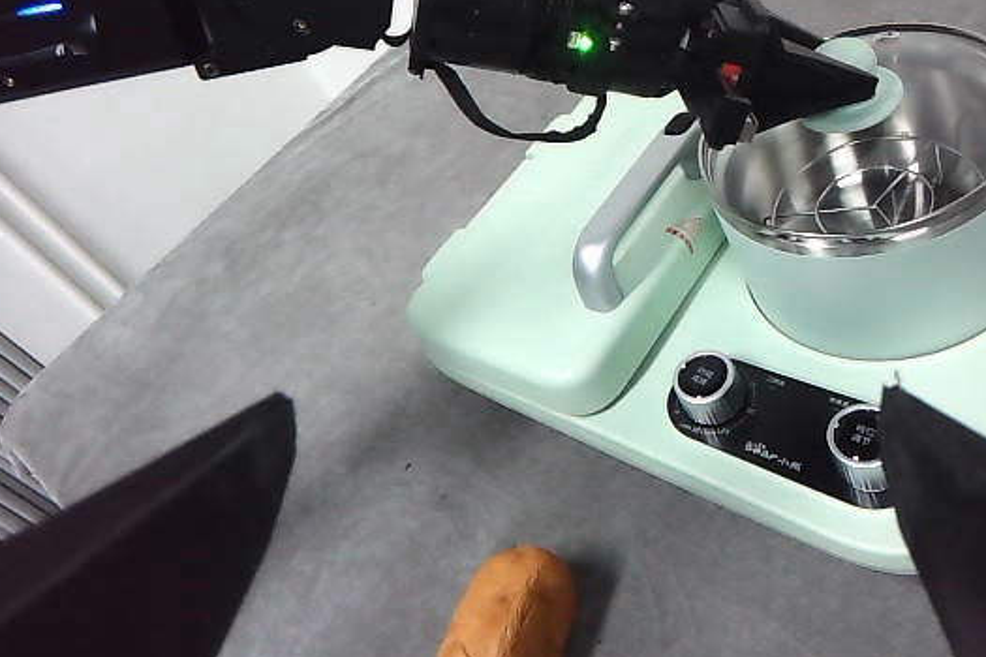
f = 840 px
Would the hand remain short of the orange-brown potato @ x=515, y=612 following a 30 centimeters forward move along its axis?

no

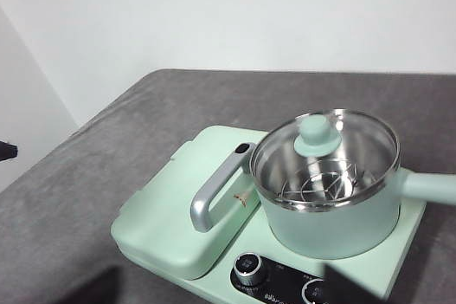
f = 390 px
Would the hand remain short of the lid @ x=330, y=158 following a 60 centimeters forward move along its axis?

no

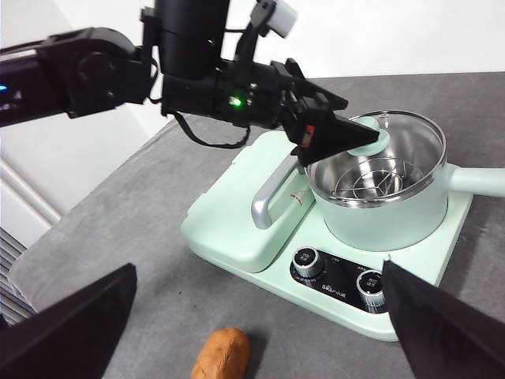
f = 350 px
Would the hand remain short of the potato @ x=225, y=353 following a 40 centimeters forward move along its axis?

no

